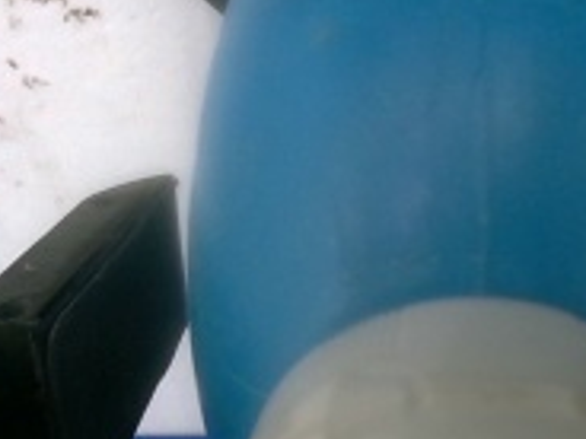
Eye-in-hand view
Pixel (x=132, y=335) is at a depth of 3.4 in.
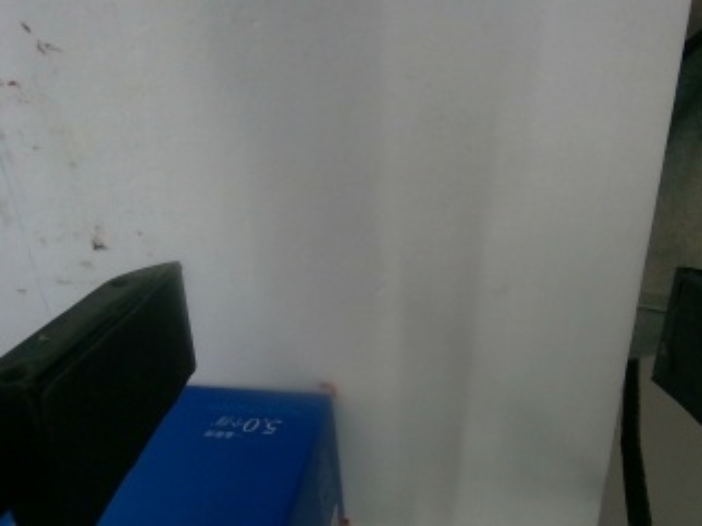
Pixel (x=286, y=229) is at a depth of 8.6 in.
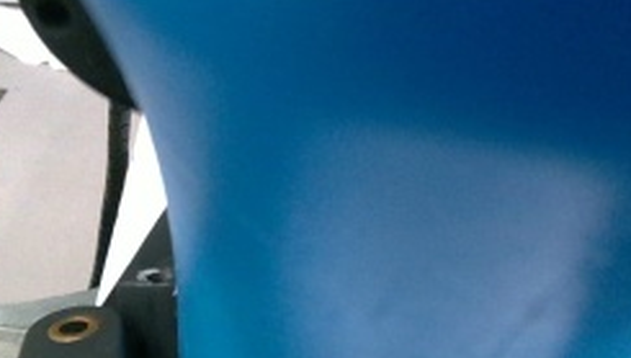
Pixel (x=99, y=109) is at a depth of 59.2 in.
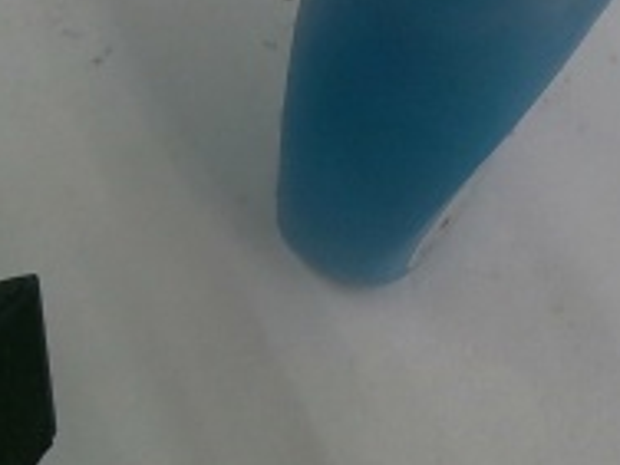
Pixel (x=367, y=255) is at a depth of 6.7 in.
